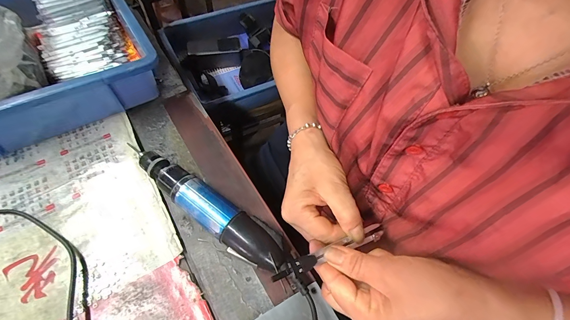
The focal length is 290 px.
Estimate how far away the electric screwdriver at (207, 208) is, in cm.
32.2
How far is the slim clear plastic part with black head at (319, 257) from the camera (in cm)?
25.7
